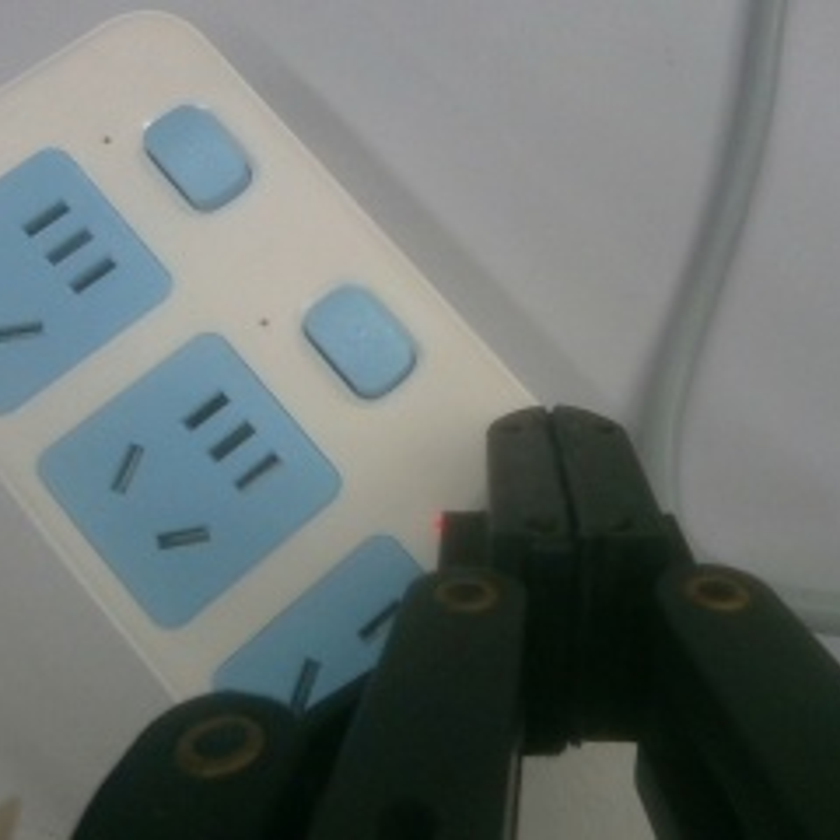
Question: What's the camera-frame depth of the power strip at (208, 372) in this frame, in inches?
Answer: about 5 in

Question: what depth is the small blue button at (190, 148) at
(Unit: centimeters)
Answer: about 13 cm

